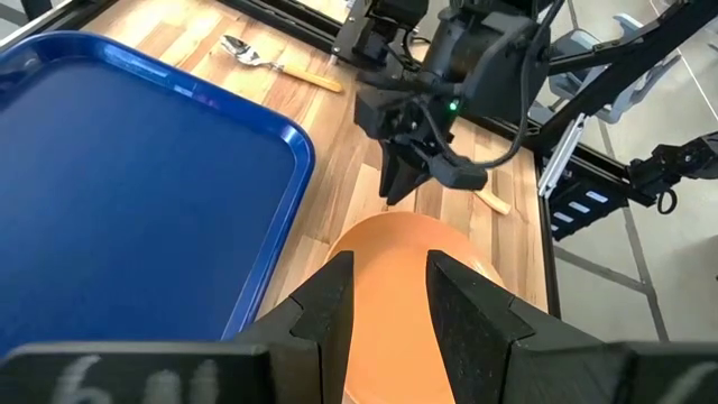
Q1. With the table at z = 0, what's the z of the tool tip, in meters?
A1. 0.300

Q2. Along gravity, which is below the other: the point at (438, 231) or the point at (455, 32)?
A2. point at (438, 231)

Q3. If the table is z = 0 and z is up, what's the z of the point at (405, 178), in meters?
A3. 0.095

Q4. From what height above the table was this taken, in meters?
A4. 0.393

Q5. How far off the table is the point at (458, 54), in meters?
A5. 0.232

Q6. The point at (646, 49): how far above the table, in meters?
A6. 0.237

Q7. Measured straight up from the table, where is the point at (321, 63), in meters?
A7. 0.000

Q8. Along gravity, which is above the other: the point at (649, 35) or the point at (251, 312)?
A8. point at (649, 35)

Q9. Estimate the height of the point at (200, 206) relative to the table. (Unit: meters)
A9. 0.000

